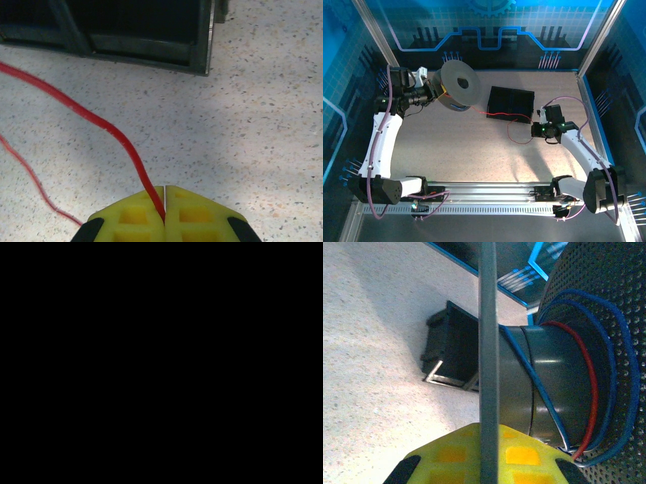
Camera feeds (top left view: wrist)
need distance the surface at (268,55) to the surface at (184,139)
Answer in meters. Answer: 0.102 m
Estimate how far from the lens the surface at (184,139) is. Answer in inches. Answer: 7.3 in
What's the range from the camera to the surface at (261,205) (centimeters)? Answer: 16.3 cm
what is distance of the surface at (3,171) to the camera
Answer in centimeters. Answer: 26.1 cm
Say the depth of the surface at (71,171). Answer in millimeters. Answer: 225 mm
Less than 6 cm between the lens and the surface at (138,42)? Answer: No
